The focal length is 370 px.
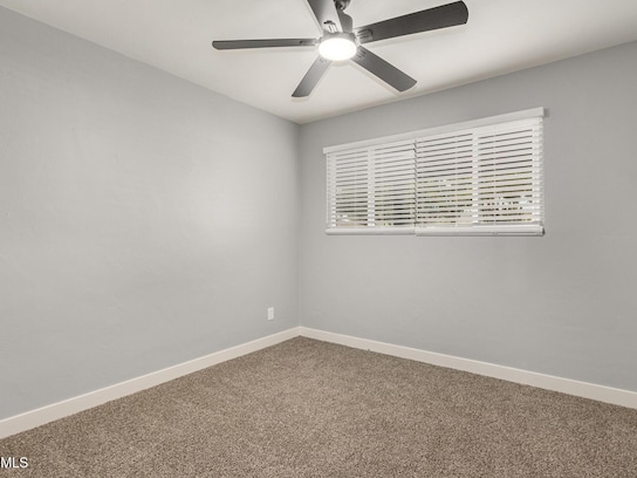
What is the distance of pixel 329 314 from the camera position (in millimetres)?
4007

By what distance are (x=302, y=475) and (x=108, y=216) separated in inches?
80.2

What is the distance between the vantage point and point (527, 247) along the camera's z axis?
283 centimetres

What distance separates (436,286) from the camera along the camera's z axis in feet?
10.8

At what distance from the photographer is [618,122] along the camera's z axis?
249 centimetres

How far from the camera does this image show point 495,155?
2957mm

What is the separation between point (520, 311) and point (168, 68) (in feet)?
10.8

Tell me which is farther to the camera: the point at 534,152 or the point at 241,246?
the point at 241,246

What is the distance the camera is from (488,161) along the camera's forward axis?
9.82 feet

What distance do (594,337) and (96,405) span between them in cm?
341

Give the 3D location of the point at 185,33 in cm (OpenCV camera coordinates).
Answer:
(-85, -131, 238)

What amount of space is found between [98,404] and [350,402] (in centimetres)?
168

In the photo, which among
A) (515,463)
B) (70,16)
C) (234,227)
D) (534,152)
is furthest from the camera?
(234,227)

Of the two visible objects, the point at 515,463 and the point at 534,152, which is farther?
the point at 534,152

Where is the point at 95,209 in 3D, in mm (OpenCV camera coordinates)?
(-1497, -201, 2517)

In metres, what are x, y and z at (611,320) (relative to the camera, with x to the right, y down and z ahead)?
(1.98, 0.55, 2.53)

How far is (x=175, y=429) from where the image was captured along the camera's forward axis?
2211 millimetres

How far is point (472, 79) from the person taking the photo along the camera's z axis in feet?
9.92

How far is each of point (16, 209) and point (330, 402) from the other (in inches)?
89.4

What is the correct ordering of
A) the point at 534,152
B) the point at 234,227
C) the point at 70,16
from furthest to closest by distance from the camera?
the point at 234,227, the point at 534,152, the point at 70,16

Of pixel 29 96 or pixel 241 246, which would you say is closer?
pixel 29 96

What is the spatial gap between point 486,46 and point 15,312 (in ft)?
11.1

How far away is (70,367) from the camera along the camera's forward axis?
7.87ft
